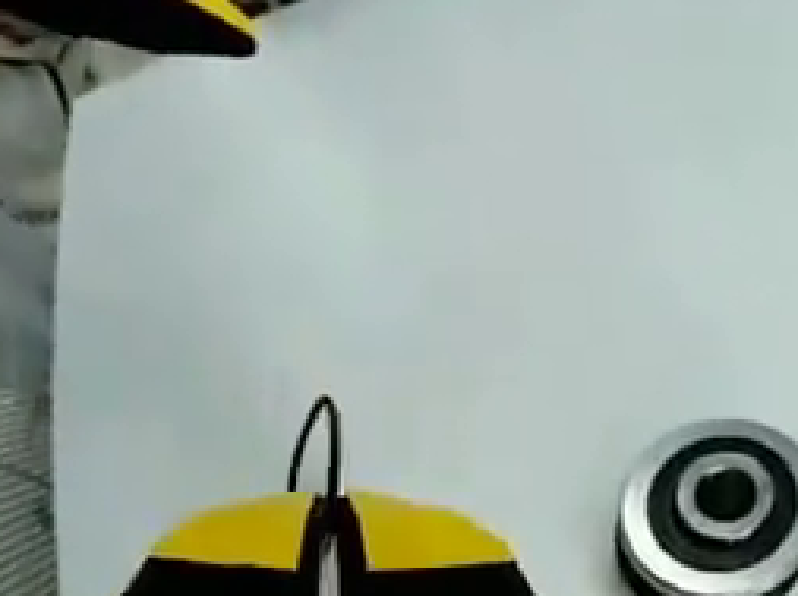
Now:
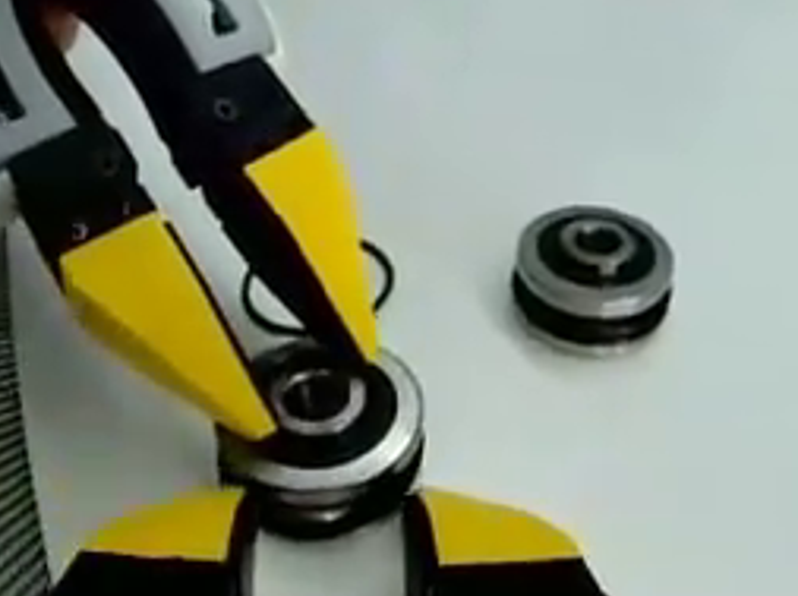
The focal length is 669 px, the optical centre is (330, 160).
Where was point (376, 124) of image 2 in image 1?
[459, 262]
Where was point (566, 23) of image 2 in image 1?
[672, 60]
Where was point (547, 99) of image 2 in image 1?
[663, 191]
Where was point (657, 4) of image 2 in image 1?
[770, 12]
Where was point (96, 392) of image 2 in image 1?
out of view
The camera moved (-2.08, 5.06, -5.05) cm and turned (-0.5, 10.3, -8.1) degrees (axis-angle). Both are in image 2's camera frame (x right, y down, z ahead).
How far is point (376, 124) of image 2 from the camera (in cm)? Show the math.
In image 1: (459, 262)
Lens distortion: small
Corrected for the turn = (459, 262) rotated by (0.5, -10.3, 8.1) degrees = (323, 263)
Disparity in y = 263 − 124 = 139 px
Pixels from centre = 263 − 160 = 103 px
Depth = (focal length × move down − pixels from centre × move ahead) ÷ disparity = (669 × 5.06 − 103 × (-5.05)) ÷ 139 = (3385.14 − (-520.15)) ÷ 139 = 3905.29 ÷ 139 = 28.1 cm
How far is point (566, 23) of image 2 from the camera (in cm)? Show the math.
In image 1: (672, 60)
Lens distortion: too large to triangulate
Depth ≈ 38.5 cm
